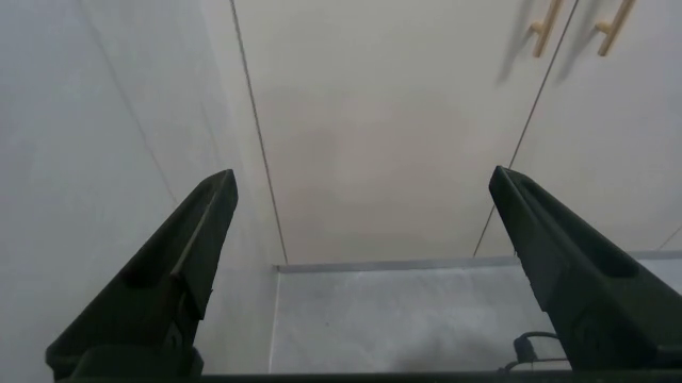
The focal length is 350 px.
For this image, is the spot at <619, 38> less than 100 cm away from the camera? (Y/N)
Y

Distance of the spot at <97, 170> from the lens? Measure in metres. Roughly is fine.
around 0.20 m

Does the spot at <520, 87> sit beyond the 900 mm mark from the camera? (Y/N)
N

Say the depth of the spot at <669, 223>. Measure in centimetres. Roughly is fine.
around 67 cm

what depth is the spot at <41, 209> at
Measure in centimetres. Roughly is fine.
around 16 cm

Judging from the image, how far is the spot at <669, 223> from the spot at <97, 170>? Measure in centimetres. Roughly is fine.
around 92 cm

